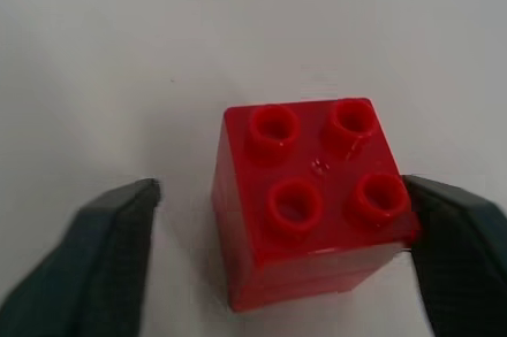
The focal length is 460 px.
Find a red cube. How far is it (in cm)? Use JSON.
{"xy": [311, 201], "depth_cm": 7.9}
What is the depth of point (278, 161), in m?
0.086
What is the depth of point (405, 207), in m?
0.080
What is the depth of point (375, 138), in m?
0.091
